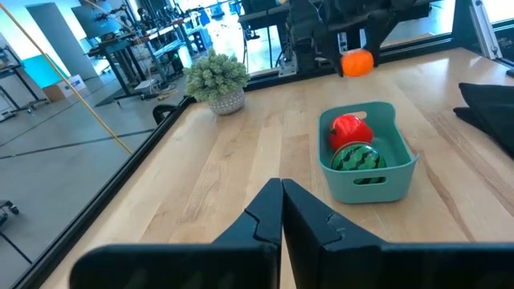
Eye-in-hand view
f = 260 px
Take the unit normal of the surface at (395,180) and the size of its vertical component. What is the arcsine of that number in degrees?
4
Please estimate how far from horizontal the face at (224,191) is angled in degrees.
0
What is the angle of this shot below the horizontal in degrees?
31
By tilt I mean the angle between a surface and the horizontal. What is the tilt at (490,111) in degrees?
13
